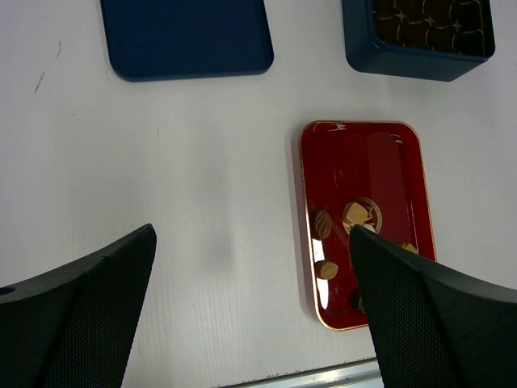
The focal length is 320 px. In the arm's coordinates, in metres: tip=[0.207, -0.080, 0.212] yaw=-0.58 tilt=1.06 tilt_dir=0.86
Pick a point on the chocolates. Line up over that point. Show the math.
Chocolates: pixel (323, 224)
Where the gripper would land: (210, 242)
Error right in the image ≈ 0.126 m
Error up in the image ≈ 0.021 m
Image right, in the arm's axes = (cos(yaw), sin(yaw)) = (cos(-0.58), sin(-0.58)) = (0.836, -0.548)
Image up, in the arm's axes = (-sin(yaw), cos(yaw)) = (0.548, 0.836)
Move = error right × image right + error up × image up = 0.126 × (0.836, -0.548) + 0.021 × (0.548, 0.836) = (0.117, -0.051) m
Goal = tip + move = (0.207, -0.080) + (0.117, -0.051) = (0.324, -0.131) m
Distance to move = √(0.117² + (-0.051)²) = 0.128 m
Lined up before moving (within 0.02 m)? 0.128 ≥ 0.02, so no
